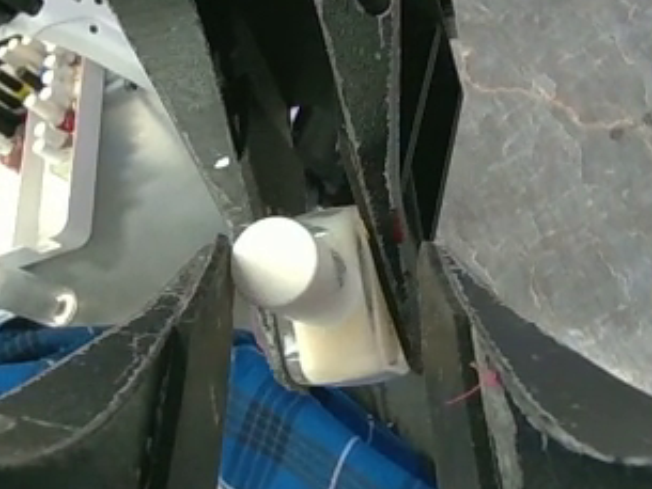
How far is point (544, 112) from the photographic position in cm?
66.7

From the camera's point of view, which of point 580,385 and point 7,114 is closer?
point 580,385

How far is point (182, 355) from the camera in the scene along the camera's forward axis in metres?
0.101

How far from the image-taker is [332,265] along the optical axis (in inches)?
5.94

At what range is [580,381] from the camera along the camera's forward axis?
0.090 m

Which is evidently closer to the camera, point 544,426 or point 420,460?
point 544,426

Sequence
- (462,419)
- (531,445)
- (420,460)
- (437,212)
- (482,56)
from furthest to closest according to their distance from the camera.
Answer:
1. (482,56)
2. (420,460)
3. (437,212)
4. (462,419)
5. (531,445)

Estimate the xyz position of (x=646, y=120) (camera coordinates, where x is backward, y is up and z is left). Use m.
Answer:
(-0.620, 0.094, -0.242)

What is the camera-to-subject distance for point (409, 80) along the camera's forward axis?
0.181m

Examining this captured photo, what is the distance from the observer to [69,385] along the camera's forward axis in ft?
0.296

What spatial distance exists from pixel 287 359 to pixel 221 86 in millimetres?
59

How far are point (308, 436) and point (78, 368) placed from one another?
532 mm

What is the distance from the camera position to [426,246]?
0.144 m

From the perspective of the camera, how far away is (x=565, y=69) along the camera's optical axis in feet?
2.198

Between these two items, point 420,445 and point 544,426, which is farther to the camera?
point 420,445

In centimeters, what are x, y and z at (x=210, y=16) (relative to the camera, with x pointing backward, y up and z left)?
(-17.6, 4.9, 2.5)

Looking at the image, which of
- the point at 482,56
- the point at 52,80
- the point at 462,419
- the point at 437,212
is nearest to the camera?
the point at 462,419

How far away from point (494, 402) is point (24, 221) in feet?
2.902

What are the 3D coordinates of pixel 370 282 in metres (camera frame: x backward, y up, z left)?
(-0.173, -0.008, -0.009)

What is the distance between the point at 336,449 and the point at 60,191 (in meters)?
0.450

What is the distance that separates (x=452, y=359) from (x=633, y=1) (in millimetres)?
634

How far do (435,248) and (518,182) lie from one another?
1.755 ft

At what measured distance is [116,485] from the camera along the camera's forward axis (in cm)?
7.1
